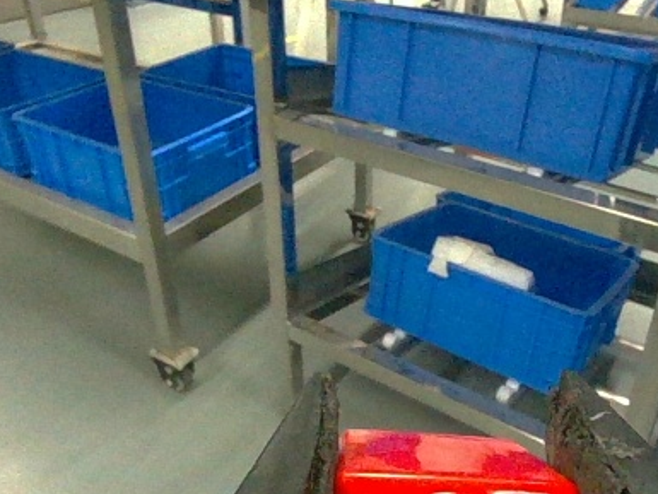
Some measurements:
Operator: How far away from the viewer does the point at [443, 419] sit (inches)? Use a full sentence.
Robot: The point at [443, 419] is at a depth of 57.2 in.
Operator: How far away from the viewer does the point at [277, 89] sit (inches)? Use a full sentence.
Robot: The point at [277, 89] is at a depth of 43.1 in.
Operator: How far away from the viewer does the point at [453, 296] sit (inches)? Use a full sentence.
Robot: The point at [453, 296] is at a depth of 47.1 in.
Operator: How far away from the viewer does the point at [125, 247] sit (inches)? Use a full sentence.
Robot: The point at [125, 247] is at a depth of 55.3 in.
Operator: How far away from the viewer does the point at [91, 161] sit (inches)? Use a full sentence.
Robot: The point at [91, 161] is at a depth of 56.0 in.
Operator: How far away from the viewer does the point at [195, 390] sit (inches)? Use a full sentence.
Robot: The point at [195, 390] is at a depth of 61.4 in.
